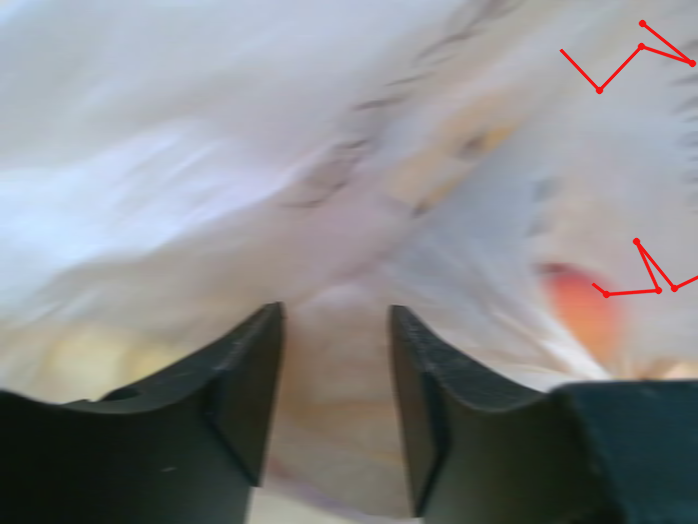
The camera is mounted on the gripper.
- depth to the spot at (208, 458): 7.6 centimetres
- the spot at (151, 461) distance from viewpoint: 5.7 centimetres
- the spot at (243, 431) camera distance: 9.8 centimetres
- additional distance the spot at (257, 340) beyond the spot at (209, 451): 3.6 centimetres
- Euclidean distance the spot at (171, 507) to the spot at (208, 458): 1.1 centimetres
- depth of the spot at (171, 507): 6.7 centimetres
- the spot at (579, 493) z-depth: 3.4 centimetres
